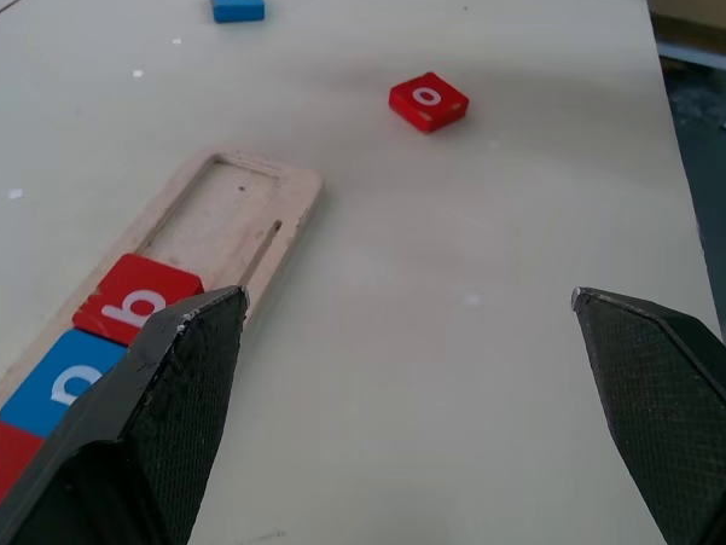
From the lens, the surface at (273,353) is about 6.2 inches away.
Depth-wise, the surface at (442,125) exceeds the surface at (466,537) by 4.2 inches.
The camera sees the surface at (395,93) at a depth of 9.3 inches.
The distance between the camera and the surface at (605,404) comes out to 3.5 inches.
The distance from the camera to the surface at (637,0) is 13.8 inches.
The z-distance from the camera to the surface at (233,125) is 8.8 inches.
